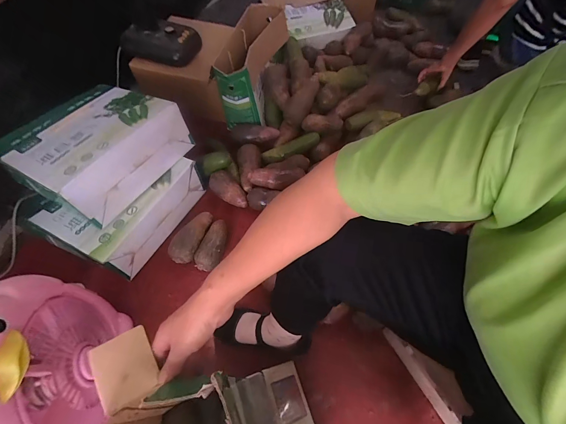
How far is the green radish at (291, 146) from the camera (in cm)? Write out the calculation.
Edges: (264, 161), (320, 137)
Actual size ≈ 20.3 cm
Size in the image = sqrt((320 - 264)^2 + (161 - 137)^2) = 61 px
Focal length ≈ 280 px
Distance from the camera = focal length * actual size / size in the image = 280 * 20.3 / 61 = 93.2 cm
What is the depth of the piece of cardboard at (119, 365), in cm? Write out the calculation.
Edges: (112, 339), (137, 407)
Actual size ≈ 8.4 cm
Size in the image = sqrt((137 - 112)^2 + (407 - 339)^2) = 72 px
Distance from the camera = focal length * actual size / size in the image = 280 * 8.4 / 72 = 32.7 cm
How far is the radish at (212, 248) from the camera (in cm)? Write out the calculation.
Edges: (225, 221), (199, 270)
Actual size ≈ 15.2 cm
Size in the image = sqrt((225 - 199)^2 + (270 - 221)^2) = 55 px
Distance from the camera = focal length * actual size / size in the image = 280 * 15.2 / 55 = 77.4 cm
